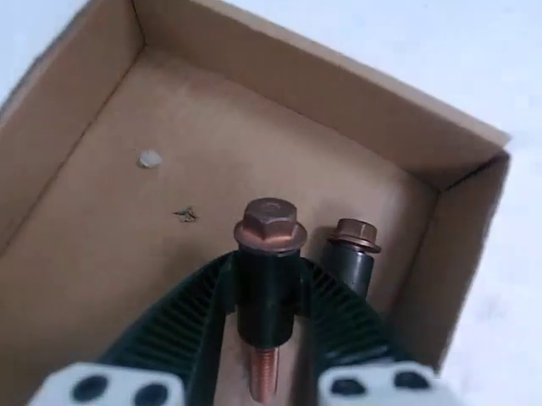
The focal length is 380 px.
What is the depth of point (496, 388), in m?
0.15
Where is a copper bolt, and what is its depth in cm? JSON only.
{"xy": [269, 227], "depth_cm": 10.8}
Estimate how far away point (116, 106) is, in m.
0.16
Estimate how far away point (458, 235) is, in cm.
13.6
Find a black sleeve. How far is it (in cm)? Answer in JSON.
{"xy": [264, 299], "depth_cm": 11.7}
